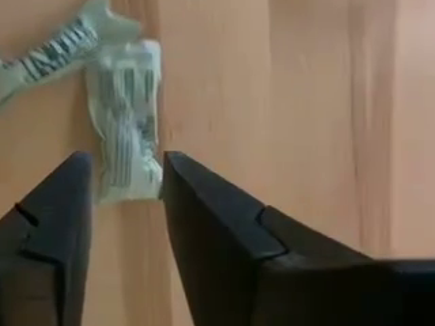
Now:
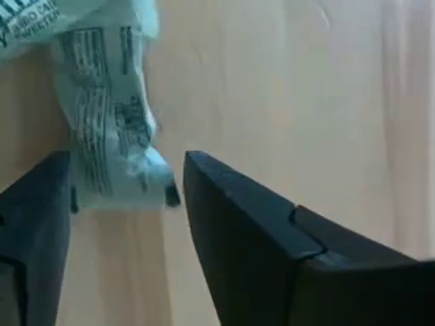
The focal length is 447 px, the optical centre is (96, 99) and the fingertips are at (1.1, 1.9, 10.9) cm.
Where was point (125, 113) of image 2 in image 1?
[142, 127]
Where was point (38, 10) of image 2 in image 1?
[91, 42]
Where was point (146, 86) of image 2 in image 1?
[157, 110]
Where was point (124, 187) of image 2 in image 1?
[139, 179]
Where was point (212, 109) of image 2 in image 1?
[211, 124]
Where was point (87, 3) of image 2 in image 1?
[123, 40]
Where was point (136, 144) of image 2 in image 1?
[148, 149]
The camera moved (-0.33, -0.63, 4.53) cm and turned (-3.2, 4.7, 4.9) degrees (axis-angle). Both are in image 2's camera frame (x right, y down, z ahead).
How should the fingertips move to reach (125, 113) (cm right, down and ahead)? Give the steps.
Same point in image 1: (142, 127)
Lens distortion: small
With the camera's turn undone = (142, 127) rotated by (3.2, -4.7, -4.9) degrees = (106, 99)
Disparity in x = 106 - 125 = -19 px
Pixels from centre = 106 - 96 = 10 px
Depth = (focal length * move right - pixels from centre * move ahead) / disparity = (447 * (-0.33) - 10 * 4.53) / (-19) = (-147.51 - 45.3) / (-19) = -192.81 / (-19) = 10.1 cm
Right of the camera = (x - centre x) * depth / focal length = (125 - 96) * 10.1 / 447 = 0.7 cm
Down from the camera = (y - centre y) * depth / focal length = (113 - 99) * 10.1 / 447 = 0.3 cm
Offset = (right, down, depth) - fingertips = (0.7, 0.3, 10.1) - (1.1, 1.9, 10.9) = (-0.4, -1.6, -0.8) cm
Between the fingers? maybe
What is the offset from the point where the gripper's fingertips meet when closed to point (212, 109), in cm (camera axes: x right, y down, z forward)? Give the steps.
Same point in image 1: (211, 124)
Lens distortion: small
With the camera's turn undone = (211, 124) rotated by (3.2, -4.7, -4.9) degrees = (173, 91)
Disparity in x = 173 - 212 = -39 px
Pixels from centre = 173 - 96 = 77 px
Depth = (focal length * move right - pixels from centre * move ahead) / disparity = (447 * (-0.33) - 77 * 4.53) / (-39) = (-147.51 - 348.81) / (-39) = -496.32 / (-39) = 12.7 cm
Right of the camera = (x - centre x) * depth / focal length = (212 - 96) * 12.7 / 447 = 3.3 cm
Down from the camera = (y - centre y) * depth / focal length = (109 - 99) * 12.7 / 447 = 0.3 cm
Offset = (right, down, depth) - fingertips = (3.3, 0.3, 12.7) - (1.1, 1.9, 10.9) = (2.2, -1.6, 1.8) cm
Between the fingers? no
